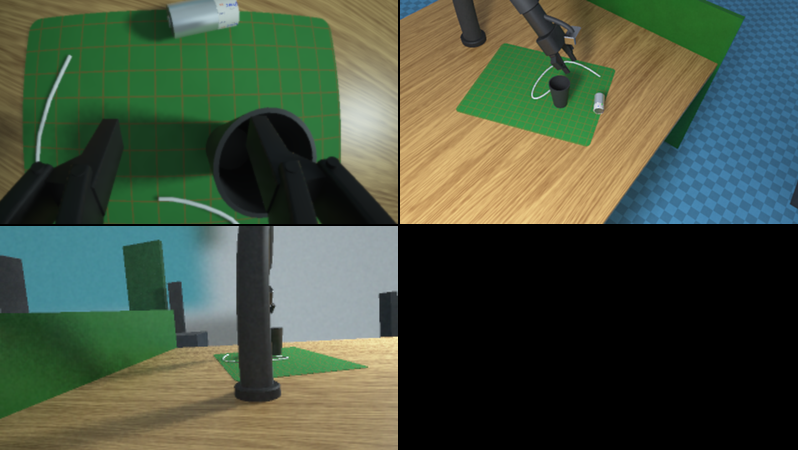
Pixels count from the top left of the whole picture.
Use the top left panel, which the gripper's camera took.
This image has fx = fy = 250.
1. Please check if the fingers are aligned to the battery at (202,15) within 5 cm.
yes
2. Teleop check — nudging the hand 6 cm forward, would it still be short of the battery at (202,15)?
yes
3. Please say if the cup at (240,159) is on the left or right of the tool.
right
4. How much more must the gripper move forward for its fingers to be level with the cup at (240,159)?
0.084 m
